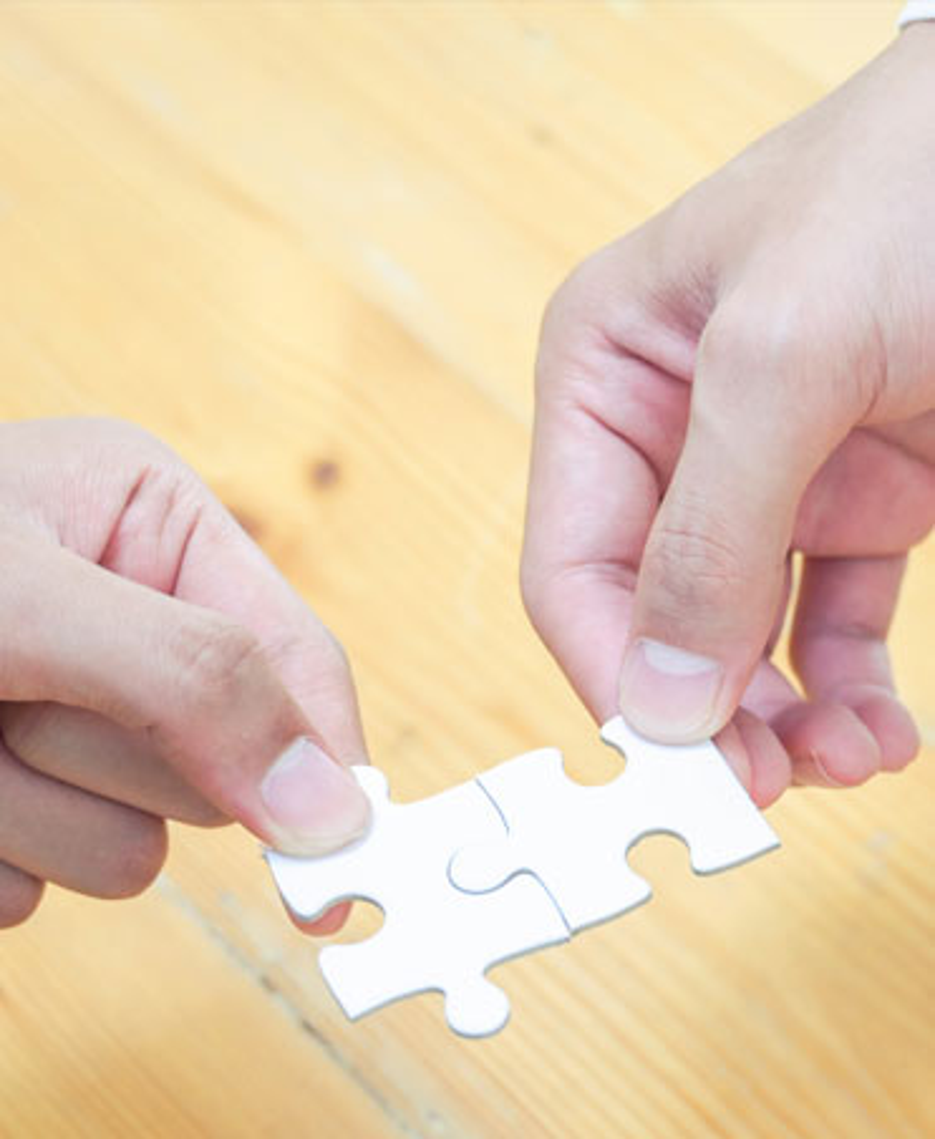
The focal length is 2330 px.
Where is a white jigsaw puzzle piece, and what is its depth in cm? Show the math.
Location: (611, 822)
Edge pixels: (452, 860), (749, 800)
Apparent span = sqrt((749 - 452)^2 + (860 - 800)^2) = 303 px
Actual span ≈ 4.8 cm
Distance from the camera = focal length * actual span / apparent span = 2330 * 4.8 / 303 = 36.9 cm
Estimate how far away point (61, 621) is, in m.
0.350
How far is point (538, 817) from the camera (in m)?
0.369
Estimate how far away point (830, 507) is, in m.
0.468
